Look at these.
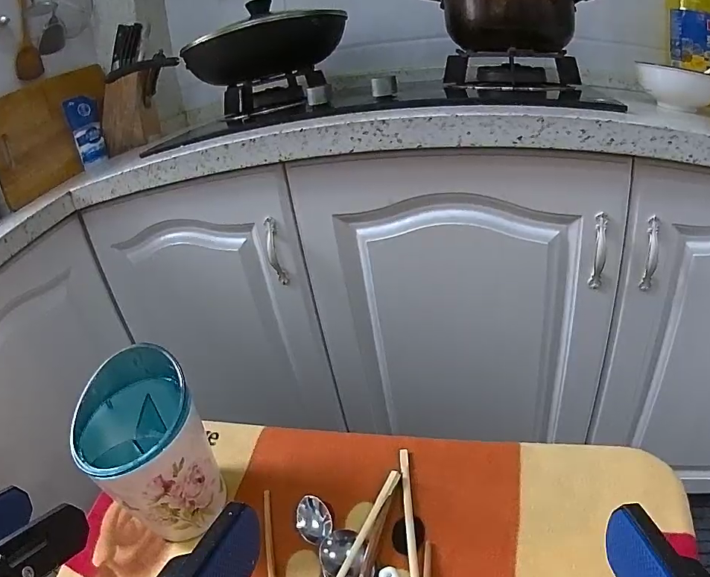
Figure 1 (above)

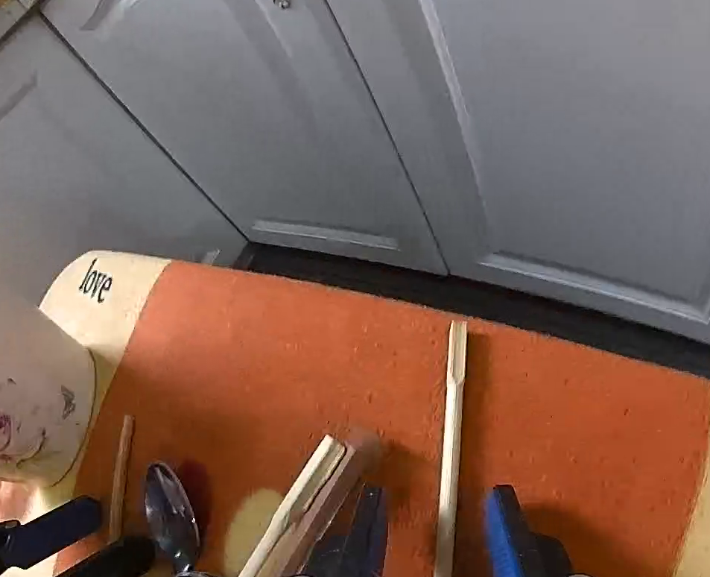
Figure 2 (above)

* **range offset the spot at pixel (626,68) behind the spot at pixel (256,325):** 0.083 m.
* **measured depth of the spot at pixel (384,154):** 0.524 m.
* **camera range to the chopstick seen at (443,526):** 0.117 m.
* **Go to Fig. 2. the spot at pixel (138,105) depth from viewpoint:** 0.633 m.
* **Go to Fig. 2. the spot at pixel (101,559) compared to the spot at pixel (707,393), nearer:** The spot at pixel (707,393).
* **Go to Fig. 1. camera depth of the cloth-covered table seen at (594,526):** 0.293 m.
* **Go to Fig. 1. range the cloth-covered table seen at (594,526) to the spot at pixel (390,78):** 0.607 m.
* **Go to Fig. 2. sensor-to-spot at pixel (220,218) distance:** 0.888 m.
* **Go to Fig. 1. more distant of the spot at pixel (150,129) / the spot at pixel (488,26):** The spot at pixel (150,129).
